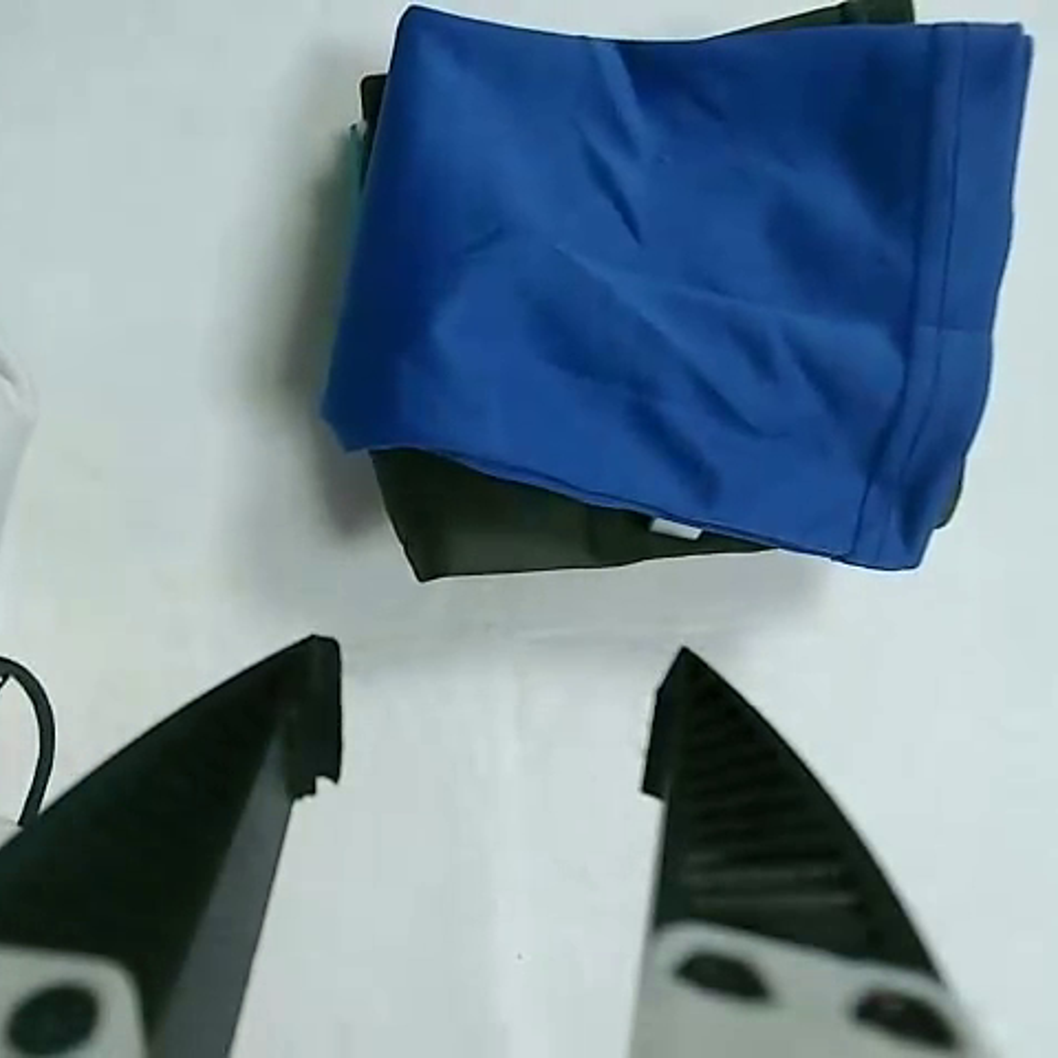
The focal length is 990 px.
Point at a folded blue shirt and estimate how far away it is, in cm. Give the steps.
Pixel: (660, 265)
Opposite edges: (346, 290), (995, 310)
Size in the image = sqrt((995 - 346)^2 + (310 - 290)^2) = 649 px
Real size ≈ 16.4 cm
Distance from the camera = focal length * real size / size in the image = 990 * 16.4 / 649 = 25.0 cm
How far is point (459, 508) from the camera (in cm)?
26.1
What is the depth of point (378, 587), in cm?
31.5
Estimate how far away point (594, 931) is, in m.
0.304
